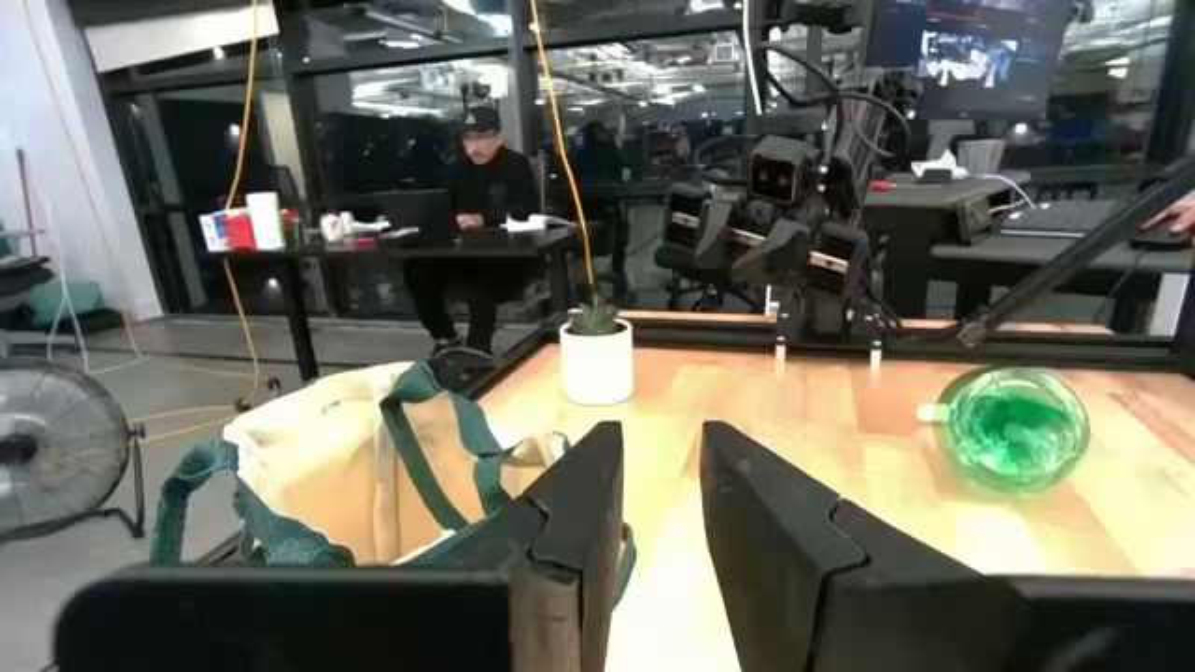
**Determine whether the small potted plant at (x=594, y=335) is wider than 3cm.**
yes

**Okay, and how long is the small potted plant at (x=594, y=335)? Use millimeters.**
approx. 116mm

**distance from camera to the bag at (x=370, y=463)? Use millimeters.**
approx. 313mm

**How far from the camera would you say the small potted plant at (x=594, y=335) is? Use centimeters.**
approx. 62.6cm

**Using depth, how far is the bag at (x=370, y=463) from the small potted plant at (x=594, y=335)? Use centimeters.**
approx. 34.0cm

